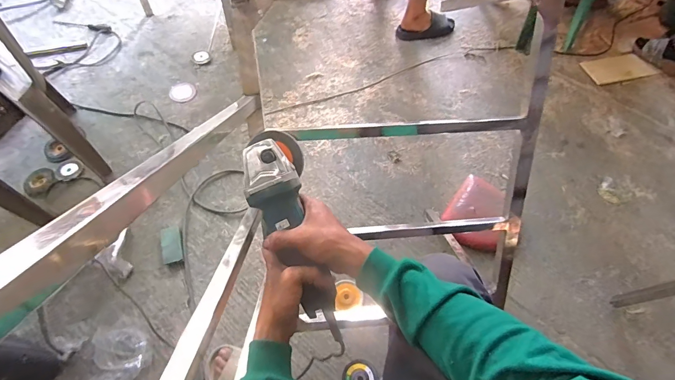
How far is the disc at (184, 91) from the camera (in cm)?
139.3
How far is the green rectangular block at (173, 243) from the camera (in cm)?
106.0
